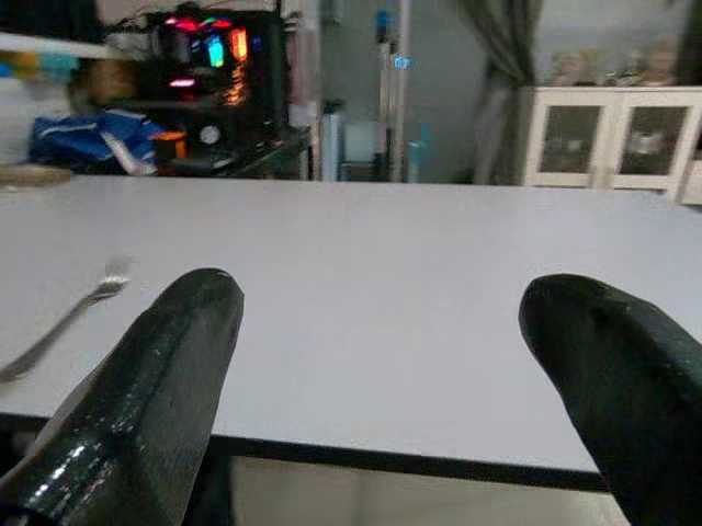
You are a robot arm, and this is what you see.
Operator: How far is the surface at (x=20, y=334) from the surface at (x=203, y=274)?
Robot: 348 mm.
Operator: Estimate depth: the surface at (x=346, y=462).
Robot: 245 mm.
Operator: For this photo, is the surface at (x=396, y=393) or the surface at (x=207, y=421) closer to the camera?
Robot: The surface at (x=207, y=421).
Operator: From where the camera stands, is the surface at (x=20, y=334) or the surface at (x=391, y=198) closer?
Robot: The surface at (x=20, y=334).
Operator: Report the depth value at the surface at (x=486, y=446).
Robot: 242 mm.
Operator: How far back from the lens is the surface at (x=203, y=274)?
Robot: 91 mm.
Operator: What's the distance between the surface at (x=391, y=198) and the surface at (x=207, y=421)?
Robot: 754 mm.
Operator: In three-dimensional space, how far apart are the surface at (x=396, y=393) and the surface at (x=346, y=462)?
Robot: 56 mm.
